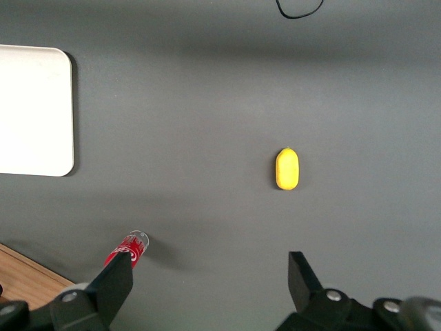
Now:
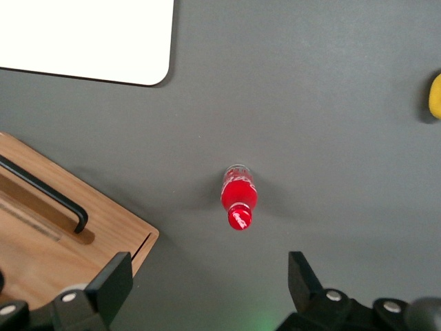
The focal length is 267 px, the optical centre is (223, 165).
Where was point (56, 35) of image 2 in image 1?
out of view
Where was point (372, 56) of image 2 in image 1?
[228, 143]
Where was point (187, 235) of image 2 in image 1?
hidden
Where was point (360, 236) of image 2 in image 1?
[243, 281]
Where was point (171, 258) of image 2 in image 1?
hidden
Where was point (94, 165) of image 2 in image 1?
[24, 237]
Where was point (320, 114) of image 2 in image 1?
[195, 188]
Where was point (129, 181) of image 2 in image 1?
[52, 248]
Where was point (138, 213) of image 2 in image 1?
[61, 273]
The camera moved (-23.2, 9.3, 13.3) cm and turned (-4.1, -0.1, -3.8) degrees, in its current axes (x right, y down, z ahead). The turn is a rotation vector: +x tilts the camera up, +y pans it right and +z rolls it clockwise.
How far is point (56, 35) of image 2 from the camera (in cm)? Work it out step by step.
Match in image 1: out of view, so can't triangulate
Depth by eye ≈ 43.3 cm
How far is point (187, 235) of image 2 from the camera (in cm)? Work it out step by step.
Match in image 1: hidden, so can't triangulate
Depth by eye ≈ 51.0 cm
